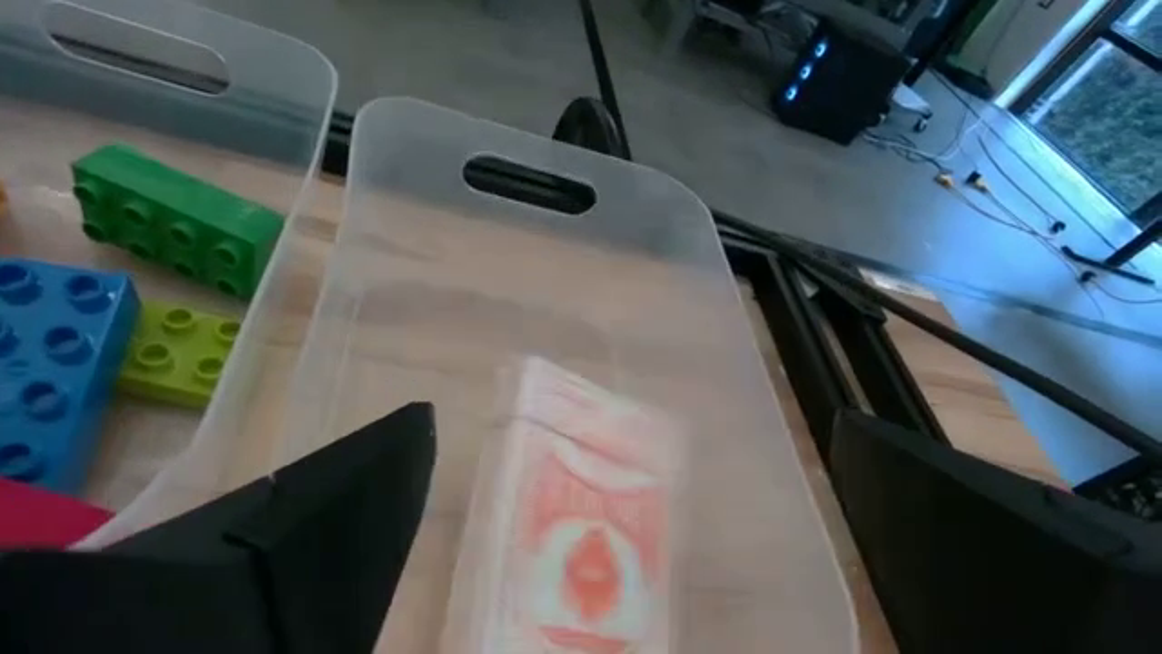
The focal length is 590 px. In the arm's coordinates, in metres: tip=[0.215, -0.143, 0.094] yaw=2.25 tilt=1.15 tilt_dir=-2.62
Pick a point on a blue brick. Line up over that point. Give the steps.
Blue brick: pixel (66, 306)
Going straight down, the gripper lands at: (497, 617)
Gap right in the picture ≈ -0.140 m
Gap up in the picture ≈ 0.058 m
Picture right, in the arm's axes = (cos(yaw), sin(yaw)) = (cos(2.25), sin(2.25)) = (-0.628, 0.778)
Picture up, in the arm's axes = (-sin(yaw), cos(yaw)) = (-0.778, -0.628)
Move = gap right × picture right + gap up × picture up = -0.140 × (-0.628, 0.778) + 0.058 × (-0.778, -0.628) = (0.043, -0.145) m
New position = tip + move = (0.215, -0.143) + (0.043, -0.145) = (0.258, -0.288) m
Distance to move = √(0.043² + (-0.145)²) = 0.151 m
Lined up to begin with (within 0.02 m)? 0.151 ≥ 0.02, so no
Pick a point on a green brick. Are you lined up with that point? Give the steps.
Green brick: pixel (164, 215)
Going straight down, the gripper lands at: (497, 617)
Gap right in the picture ≈ -0.140 m
Gap up in the picture ≈ 0.110 m
Picture right, in the arm's axes = (cos(yaw), sin(yaw)) = (cos(2.25), sin(2.25)) = (-0.628, 0.778)
Picture up, in the arm's axes = (-sin(yaw), cos(yaw)) = (-0.778, -0.628)
Move = gap right × picture right + gap up × picture up = -0.140 × (-0.628, 0.778) + 0.110 × (-0.778, -0.628) = (0.002, -0.178) m
New position = tip + move = (0.215, -0.143) + (0.002, -0.178) = (0.217, -0.321) m
Distance to move = √(0.002² + (-0.178)²) = 0.178 m
Lined up (within 0.02 m)? 0.178 ≥ 0.02, so no
